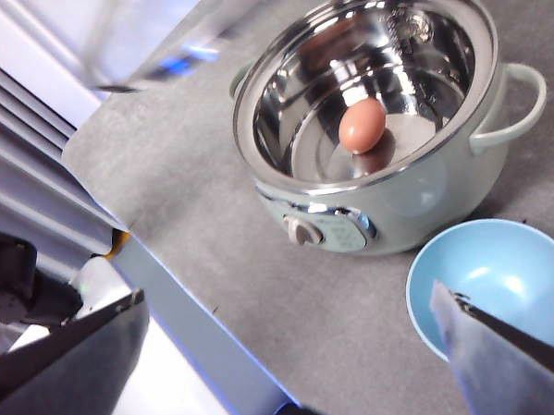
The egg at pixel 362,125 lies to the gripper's right.
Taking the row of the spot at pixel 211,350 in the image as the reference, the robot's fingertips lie above it.
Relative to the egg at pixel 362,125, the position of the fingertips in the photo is lower.
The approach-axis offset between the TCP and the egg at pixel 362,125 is 29.6 cm.
